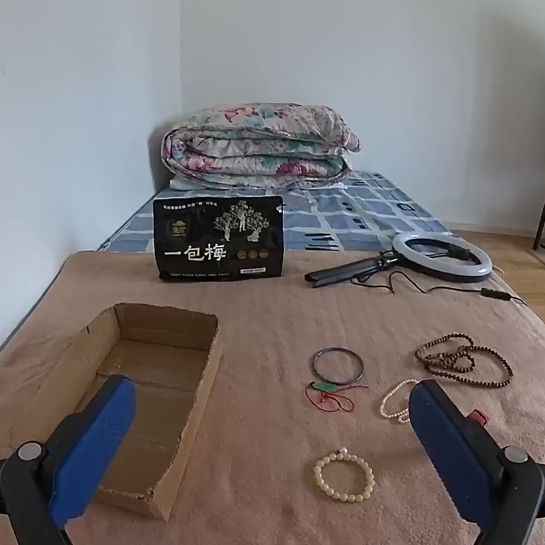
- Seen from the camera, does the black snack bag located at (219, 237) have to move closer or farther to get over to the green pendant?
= closer
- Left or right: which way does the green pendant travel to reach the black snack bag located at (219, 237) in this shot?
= left
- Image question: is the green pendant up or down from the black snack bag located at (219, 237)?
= down
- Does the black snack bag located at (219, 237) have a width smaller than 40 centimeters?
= Yes
